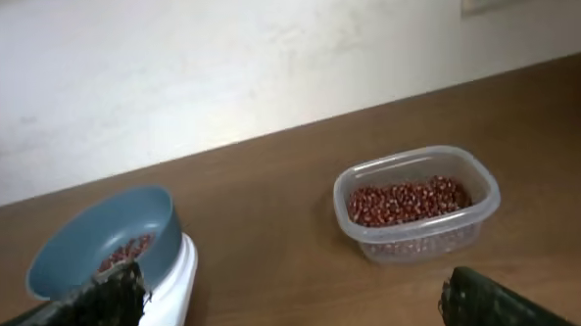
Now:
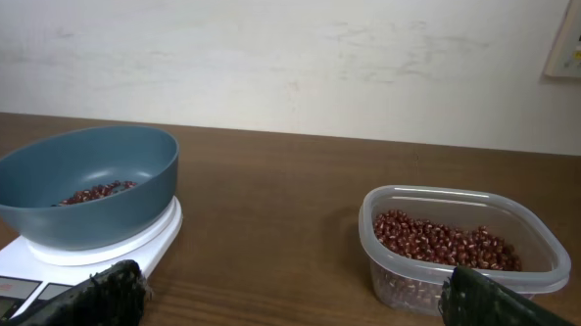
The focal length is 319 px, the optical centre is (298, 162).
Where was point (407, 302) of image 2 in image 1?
[390, 257]
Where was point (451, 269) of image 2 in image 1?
[408, 226]
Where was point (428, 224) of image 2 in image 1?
[393, 187]
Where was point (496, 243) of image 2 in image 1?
[450, 184]
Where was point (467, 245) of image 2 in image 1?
[428, 194]
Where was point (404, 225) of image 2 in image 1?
[373, 196]
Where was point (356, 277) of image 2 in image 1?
[349, 249]
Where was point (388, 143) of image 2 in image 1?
[351, 114]
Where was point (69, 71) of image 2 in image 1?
[46, 150]
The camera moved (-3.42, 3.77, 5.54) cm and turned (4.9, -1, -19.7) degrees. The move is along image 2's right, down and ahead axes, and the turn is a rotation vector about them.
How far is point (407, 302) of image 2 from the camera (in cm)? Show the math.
Same point in image 1: (390, 257)
Lens distortion: small
Corrected for the turn = (390, 257) rotated by (-4.9, 1, 19.7) degrees = (355, 315)
Parallax in x = 355 - 407 = -52 px
Pixels from centre = 355 - 298 = 57 px
Depth = (focal length × move right - pixels from centre × move ahead) / parallax = (319 × (-3.42) - 57 × 5.54) / (-52) = (-1090.98 - 315.78) / (-52) = -1406.76 / (-52) = 27.1 cm
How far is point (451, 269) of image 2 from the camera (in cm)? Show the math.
Same point in image 1: (408, 226)
Lens distortion: small
Corrected for the turn = (408, 226) rotated by (-4.9, 1, 19.7) degrees = (383, 291)
Parallax in x = 383 - 451 = -68 px
Pixels from centre = 383 - 298 = 85 px
Depth = (focal length × move right - pixels from centre × move ahead) / parallax = (319 × (-3.42) - 85 × 5.54) / (-68) = (-1090.98 - 470.9) / (-68) = -1561.88 / (-68) = 23.0 cm
